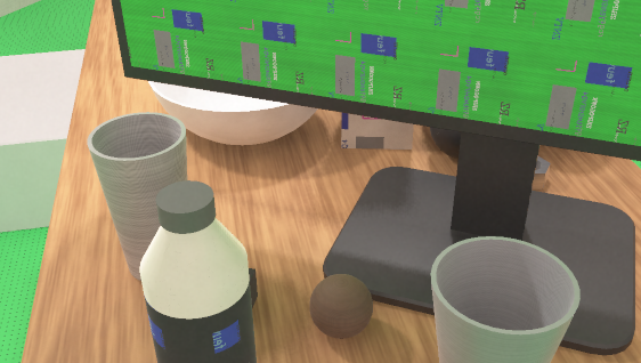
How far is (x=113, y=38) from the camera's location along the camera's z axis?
93.1cm

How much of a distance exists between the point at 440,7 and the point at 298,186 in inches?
9.14

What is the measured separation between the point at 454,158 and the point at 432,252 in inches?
5.80

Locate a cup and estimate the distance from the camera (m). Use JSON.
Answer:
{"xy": [137, 175], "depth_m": 0.468}

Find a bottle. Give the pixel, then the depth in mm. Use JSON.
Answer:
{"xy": [200, 307], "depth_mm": 375}

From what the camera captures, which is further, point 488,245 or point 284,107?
point 284,107

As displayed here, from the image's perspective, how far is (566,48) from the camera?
1.469 ft

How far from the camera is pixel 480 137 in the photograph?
20.20 inches

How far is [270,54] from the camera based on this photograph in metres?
0.526

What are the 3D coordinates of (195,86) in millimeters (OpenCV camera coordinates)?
(-100, -76, 567)

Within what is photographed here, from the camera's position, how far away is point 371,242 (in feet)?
1.813

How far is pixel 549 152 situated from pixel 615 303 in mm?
217

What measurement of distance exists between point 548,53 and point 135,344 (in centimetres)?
33.3

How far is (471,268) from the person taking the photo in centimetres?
44.5

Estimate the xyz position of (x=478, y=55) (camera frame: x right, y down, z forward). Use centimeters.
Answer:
(10.5, -8.4, 47.0)

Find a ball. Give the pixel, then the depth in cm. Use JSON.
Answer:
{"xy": [341, 306], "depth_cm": 45.7}

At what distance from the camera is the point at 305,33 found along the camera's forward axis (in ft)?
1.663

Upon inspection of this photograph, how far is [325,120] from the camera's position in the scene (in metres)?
0.738
